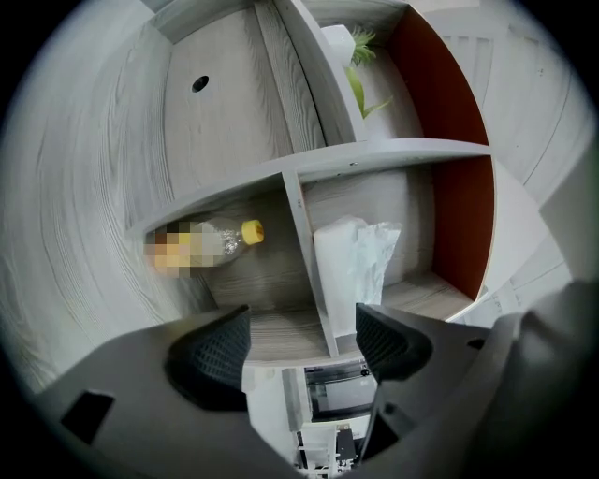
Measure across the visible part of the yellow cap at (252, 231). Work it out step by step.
Actual span ≈ 2.7 cm
Edge pixels: (250, 221), (255, 243)
Apparent span = √((255 - 250)² + (243 - 221)²) = 23 px
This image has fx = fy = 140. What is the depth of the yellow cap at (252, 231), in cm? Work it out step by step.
Distance = focal length × actual span / apparent span = 140 × 2.7 / 23 = 16.4 cm
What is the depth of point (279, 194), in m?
0.242
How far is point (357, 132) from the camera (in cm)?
9.4
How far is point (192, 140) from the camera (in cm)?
21.3
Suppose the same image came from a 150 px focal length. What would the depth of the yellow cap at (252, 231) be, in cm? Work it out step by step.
Distance = focal length × actual span / apparent span = 150 × 2.7 / 23 = 17.6 cm
